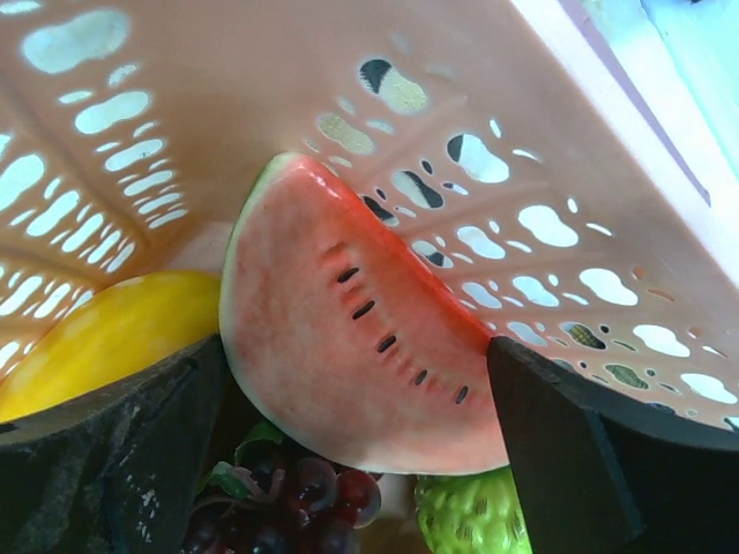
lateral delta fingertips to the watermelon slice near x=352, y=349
Left: 0.2 centimetres.
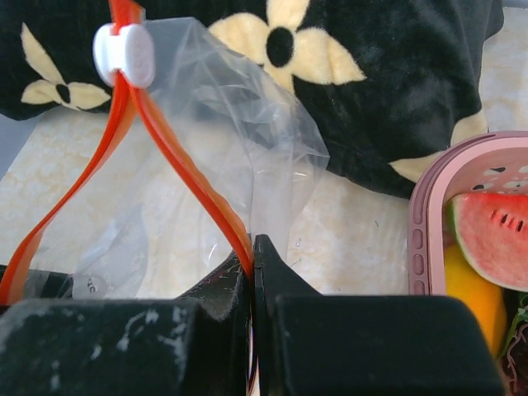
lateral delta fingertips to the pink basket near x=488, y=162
Right: 14.7 centimetres.
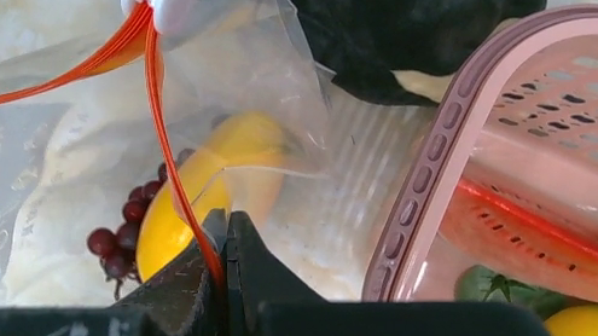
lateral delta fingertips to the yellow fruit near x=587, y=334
Right: 22.8 centimetres.
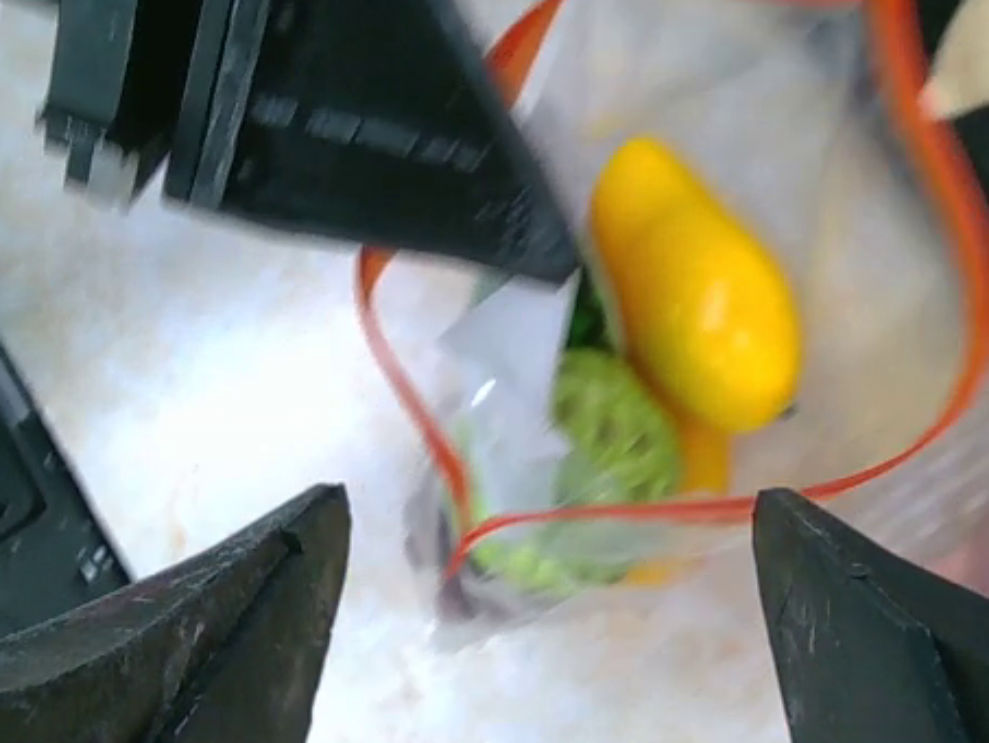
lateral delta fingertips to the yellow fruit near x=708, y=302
Right: 5.0 centimetres.
